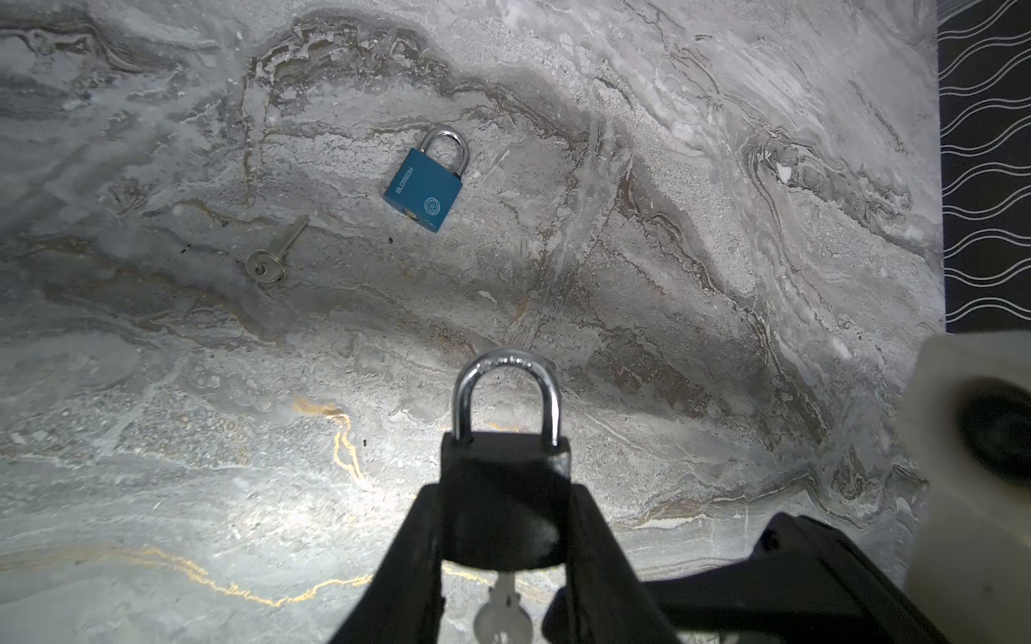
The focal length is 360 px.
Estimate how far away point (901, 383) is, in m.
0.401
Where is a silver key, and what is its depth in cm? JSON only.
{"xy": [262, 264], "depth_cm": 20.1}
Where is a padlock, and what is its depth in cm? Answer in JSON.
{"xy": [424, 189], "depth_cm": 22.1}
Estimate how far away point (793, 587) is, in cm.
9.9
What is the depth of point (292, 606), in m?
0.196
